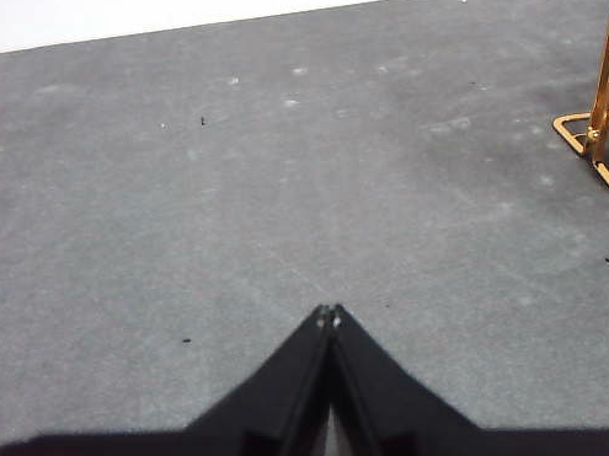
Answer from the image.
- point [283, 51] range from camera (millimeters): 588
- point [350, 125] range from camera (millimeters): 438
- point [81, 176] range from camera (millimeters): 421
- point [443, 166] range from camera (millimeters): 377
